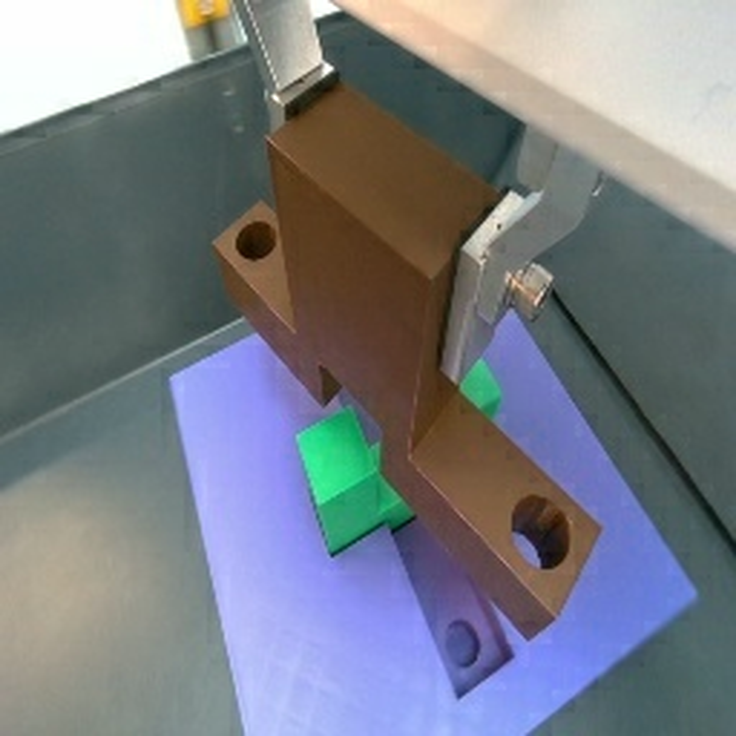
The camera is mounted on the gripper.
pixel (50, 366) range from camera = 33.7 cm
spatial distance pixel (18, 242) to pixel (536, 70) = 33.5 cm
distance camera to pixel (18, 242) = 29.0 cm
measured depth of pixel (363, 625) = 23.3 cm
camera depth of pixel (585, 501) = 25.5 cm
depth at pixel (510, 530) = 15.1 cm
estimated depth of pixel (372, 510) = 23.7 cm
camera range to pixel (536, 70) = 6.9 cm
